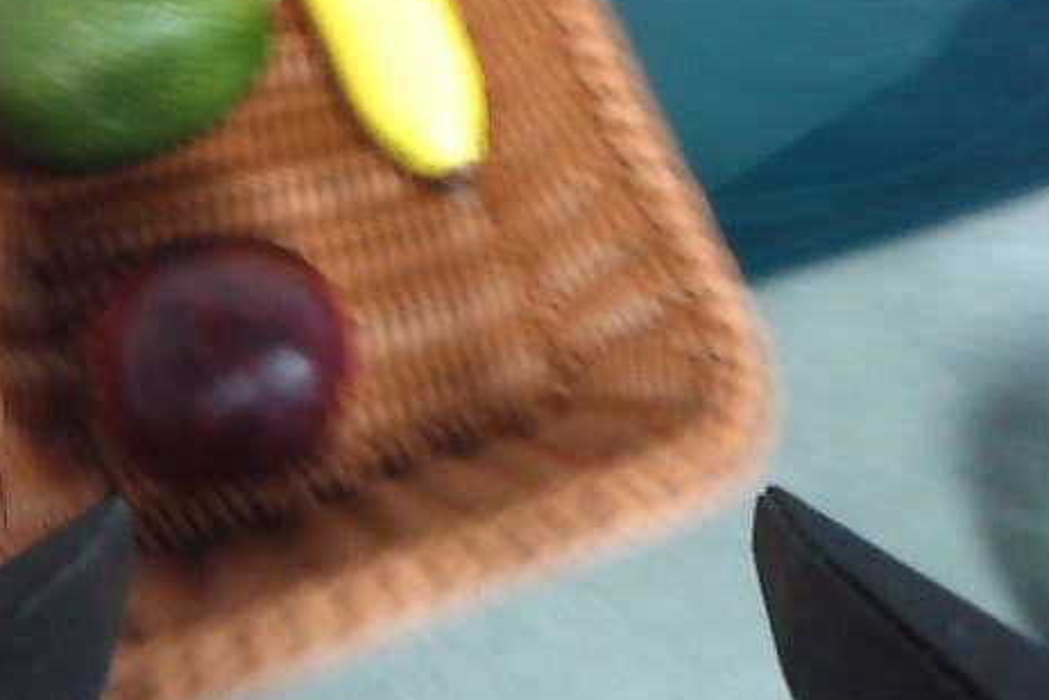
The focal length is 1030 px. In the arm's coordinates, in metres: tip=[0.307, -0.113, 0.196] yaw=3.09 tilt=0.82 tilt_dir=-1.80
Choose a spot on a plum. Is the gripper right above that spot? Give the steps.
Plum: pixel (225, 359)
Going straight down, the gripper lands at: (362, 626)
Offset right in the image ≈ -0.033 m
Offset up in the image ≈ 0.055 m
Image right, in the arm's axes = (cos(yaw), sin(yaw)) = (cos(3.09), sin(3.09)) = (-0.999, 0.052)
Image up, in the arm's axes = (-sin(yaw), cos(yaw)) = (-0.052, -0.999)
Move = offset right · image right + offset up · image up = -0.033 · (-0.999, 0.052) + 0.055 · (-0.052, -0.999) = (0.030, -0.057) m
Target = tip + move = (0.307, -0.113) + (0.030, -0.057) = (0.337, -0.170) m
Length of the move = √(0.030² + (-0.057)²) = 0.064 m
Lined up (within 0.02 m)? 0.064 ≥ 0.02, so no
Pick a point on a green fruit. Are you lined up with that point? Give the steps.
Green fruit: pixel (109, 48)
Going straight down, the gripper lands at: (362, 626)
Offset right in the image ≈ -0.067 m
Offset up in the image ≈ 0.132 m
Image right, in the arm's axes = (cos(yaw), sin(yaw)) = (cos(3.09), sin(3.09)) = (-0.999, 0.052)
Image up, in the arm's axes = (-sin(yaw), cos(yaw)) = (-0.052, -0.999)
Move = offset right · image right + offset up · image up = -0.067 · (-0.999, 0.052) + 0.132 · (-0.052, -0.999) = (0.060, -0.135) m
Target = tip + move = (0.307, -0.113) + (0.060, -0.135) = (0.367, -0.248) m
Length of the move = √(0.060² + (-0.135)²) = 0.148 m
Lined up (within 0.02 m)? 0.148 ≥ 0.02, so no
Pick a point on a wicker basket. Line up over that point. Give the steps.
Wicker basket: pixel (612, 390)
Going straight down, the gripper lands at: (362, 626)
Offset right in the image ≈ 0.070 m
Offset up in the image ≈ 0.066 m
Image right, in the arm's axes = (cos(yaw), sin(yaw)) = (cos(3.09), sin(3.09)) = (-0.999, 0.052)
Image up, in the arm's axes = (-sin(yaw), cos(yaw)) = (-0.052, -0.999)
Move = offset right · image right + offset up · image up = 0.070 · (-0.999, 0.052) + 0.066 · (-0.052, -0.999) = (-0.073, -0.062) m
Target = tip + move = (0.307, -0.113) + (-0.073, -0.062) = (0.234, -0.175) m
Length of the move = √((-0.073)² + (-0.062)²) = 0.096 m
Lined up before moving (within 0.02 m)? 0.096 ≥ 0.02, so no
